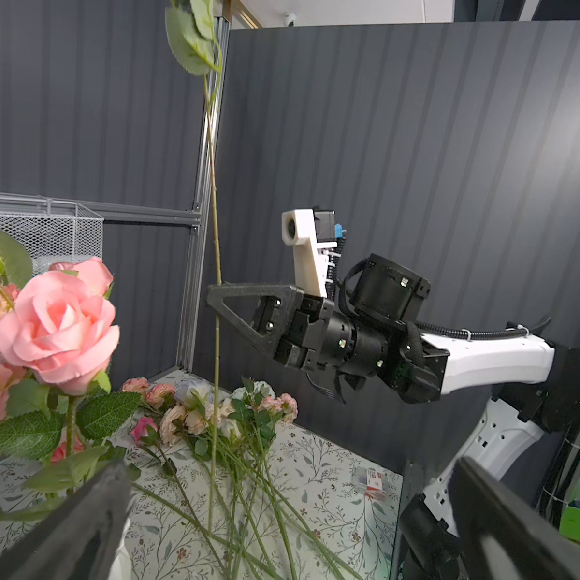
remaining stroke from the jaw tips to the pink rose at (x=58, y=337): 0.08 meters
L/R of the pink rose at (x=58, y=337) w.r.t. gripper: left
